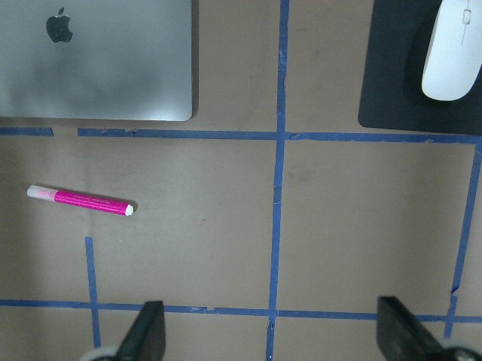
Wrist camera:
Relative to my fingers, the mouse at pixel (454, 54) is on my right.
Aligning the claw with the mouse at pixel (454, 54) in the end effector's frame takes 217mm right and 175mm up.
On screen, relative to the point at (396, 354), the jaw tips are higher.
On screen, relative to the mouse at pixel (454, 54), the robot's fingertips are lower.
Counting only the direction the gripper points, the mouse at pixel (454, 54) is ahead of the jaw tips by 232mm.
